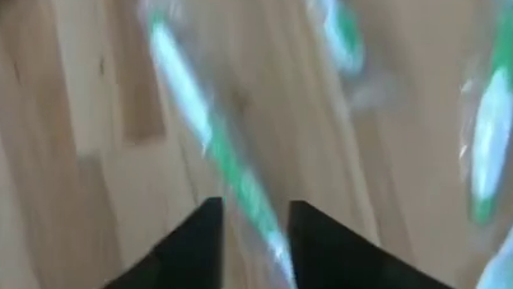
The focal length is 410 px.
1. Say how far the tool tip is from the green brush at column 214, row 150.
About 3.7 in.
